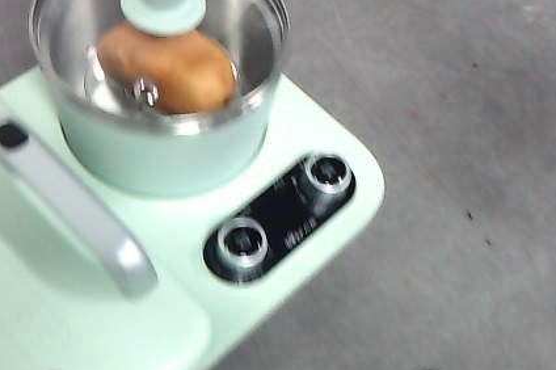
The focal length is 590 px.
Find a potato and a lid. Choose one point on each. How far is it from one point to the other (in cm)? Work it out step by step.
Potato: at (167, 68), depth ~ 37.5 cm
Lid: at (159, 16), depth ~ 35.4 cm
Gap in the image plane ~ 2.5 cm
Depth gap = 37.5 - 35.4 = 2.1 cm
Distance = sqrt(gap in the image plane**2 + depth gap**2) = sqrt(2.5**2 + 2.1**2) = 3.3 cm
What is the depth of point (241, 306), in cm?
39.4
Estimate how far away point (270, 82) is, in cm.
36.5
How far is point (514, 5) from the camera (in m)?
0.602
